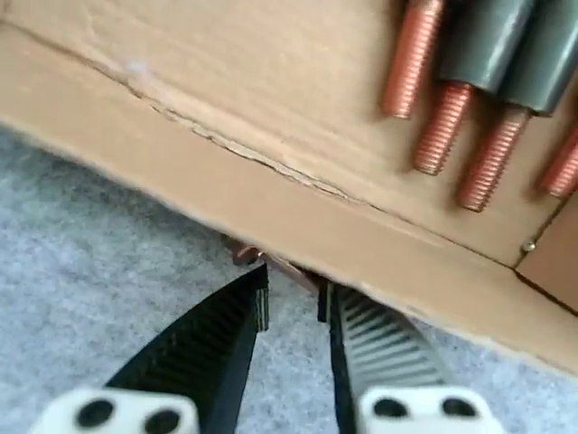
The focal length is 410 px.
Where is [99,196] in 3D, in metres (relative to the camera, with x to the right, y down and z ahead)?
(-0.046, -0.004, 0.103)

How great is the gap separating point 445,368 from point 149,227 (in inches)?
3.03

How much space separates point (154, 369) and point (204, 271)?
1.30 inches

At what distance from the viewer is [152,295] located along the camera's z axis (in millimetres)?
115

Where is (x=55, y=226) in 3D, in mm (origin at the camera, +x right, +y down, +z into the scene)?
(-58, 3, 105)

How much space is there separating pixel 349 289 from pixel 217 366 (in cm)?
4.0

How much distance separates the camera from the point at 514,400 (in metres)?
0.13

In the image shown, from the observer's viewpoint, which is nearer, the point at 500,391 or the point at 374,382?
the point at 374,382

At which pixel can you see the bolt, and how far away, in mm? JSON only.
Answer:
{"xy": [245, 256], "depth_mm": 112}

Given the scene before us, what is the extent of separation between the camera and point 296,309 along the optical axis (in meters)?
0.12

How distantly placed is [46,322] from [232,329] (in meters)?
0.06

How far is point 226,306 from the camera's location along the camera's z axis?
4.11 inches

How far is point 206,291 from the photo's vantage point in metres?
0.12

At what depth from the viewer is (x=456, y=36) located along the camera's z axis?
0.10 meters

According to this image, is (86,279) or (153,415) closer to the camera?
(153,415)

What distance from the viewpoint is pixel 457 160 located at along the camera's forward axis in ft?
0.38

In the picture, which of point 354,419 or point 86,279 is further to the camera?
point 86,279

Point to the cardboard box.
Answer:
(271, 194)

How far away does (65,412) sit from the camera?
70mm
